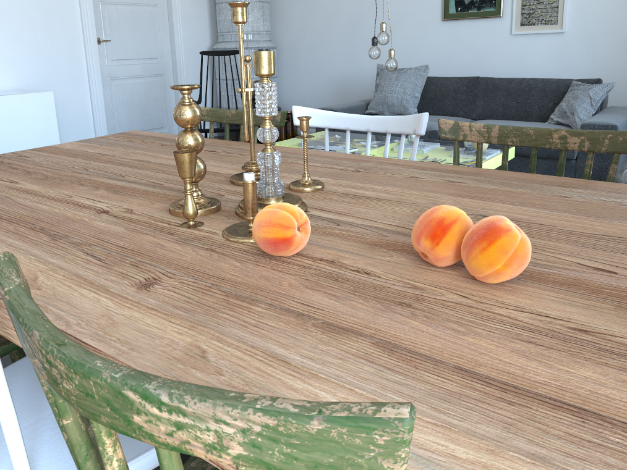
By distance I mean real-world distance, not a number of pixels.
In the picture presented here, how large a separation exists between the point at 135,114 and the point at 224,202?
4.84 metres

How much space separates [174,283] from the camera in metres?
0.75

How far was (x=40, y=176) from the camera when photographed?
1408 millimetres

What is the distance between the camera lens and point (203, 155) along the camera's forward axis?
1596 millimetres

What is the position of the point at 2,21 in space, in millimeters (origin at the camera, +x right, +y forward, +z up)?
(-2543, 4275, 1742)

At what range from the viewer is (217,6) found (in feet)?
18.8

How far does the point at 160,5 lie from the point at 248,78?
496 cm

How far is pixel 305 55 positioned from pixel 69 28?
2456 mm

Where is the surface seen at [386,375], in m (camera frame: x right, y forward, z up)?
(0.07, 0.54, -0.13)

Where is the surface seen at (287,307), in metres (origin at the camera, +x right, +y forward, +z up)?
(-0.03, 0.67, -0.09)

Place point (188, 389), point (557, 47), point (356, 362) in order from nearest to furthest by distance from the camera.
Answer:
point (188, 389) → point (356, 362) → point (557, 47)

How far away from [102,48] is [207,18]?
4.50 ft

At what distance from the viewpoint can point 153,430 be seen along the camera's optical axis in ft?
1.23

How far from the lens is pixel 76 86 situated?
4.90m

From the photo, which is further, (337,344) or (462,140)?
(462,140)

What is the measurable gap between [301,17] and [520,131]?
506cm

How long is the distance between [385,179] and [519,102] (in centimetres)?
357

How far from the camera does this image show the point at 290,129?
6.17 m

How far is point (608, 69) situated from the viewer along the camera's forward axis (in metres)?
4.28

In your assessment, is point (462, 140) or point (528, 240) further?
point (462, 140)

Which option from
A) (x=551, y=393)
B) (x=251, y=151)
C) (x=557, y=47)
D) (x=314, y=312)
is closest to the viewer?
(x=551, y=393)

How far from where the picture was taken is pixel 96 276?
774 mm

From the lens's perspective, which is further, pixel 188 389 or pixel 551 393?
pixel 551 393
